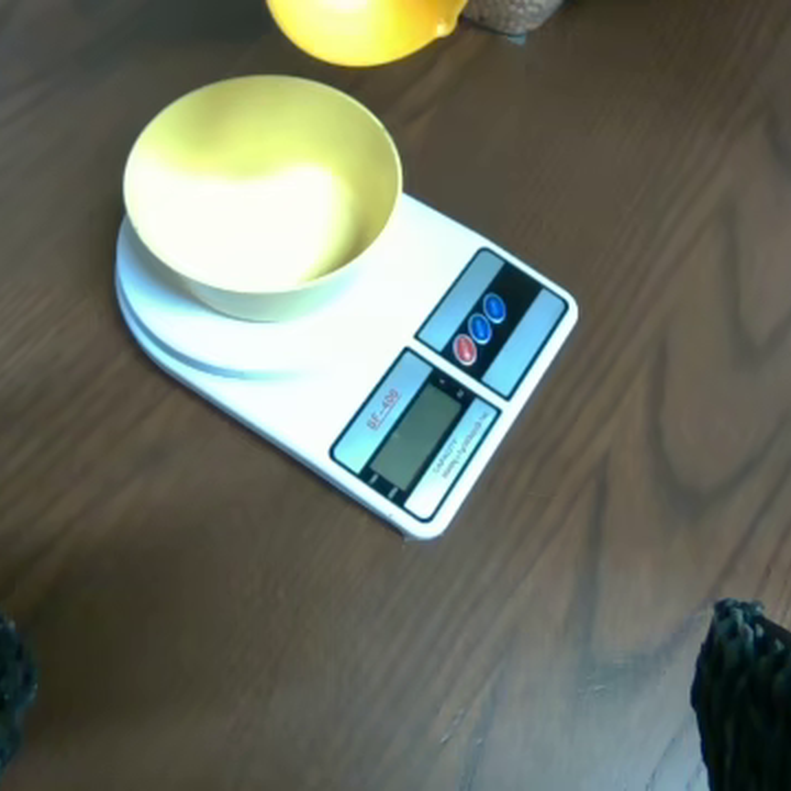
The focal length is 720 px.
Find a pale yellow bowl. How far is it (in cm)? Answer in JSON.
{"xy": [262, 176], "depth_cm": 35.8}
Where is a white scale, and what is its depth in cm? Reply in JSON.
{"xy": [383, 385], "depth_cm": 33.8}
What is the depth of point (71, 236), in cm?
39.3
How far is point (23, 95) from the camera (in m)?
0.437
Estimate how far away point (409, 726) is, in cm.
29.5
